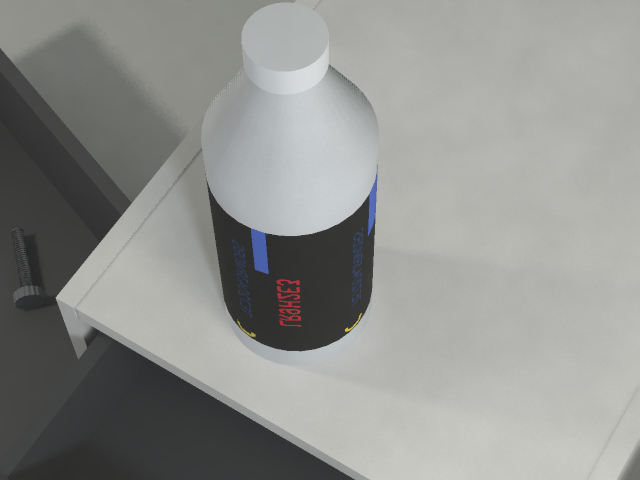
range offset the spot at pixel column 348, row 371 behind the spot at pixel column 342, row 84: 11.6 cm
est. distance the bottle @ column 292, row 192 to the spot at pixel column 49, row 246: 66.4 cm
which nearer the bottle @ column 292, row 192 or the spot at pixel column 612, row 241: the bottle @ column 292, row 192
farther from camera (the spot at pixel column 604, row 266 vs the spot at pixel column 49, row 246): the spot at pixel column 49, row 246
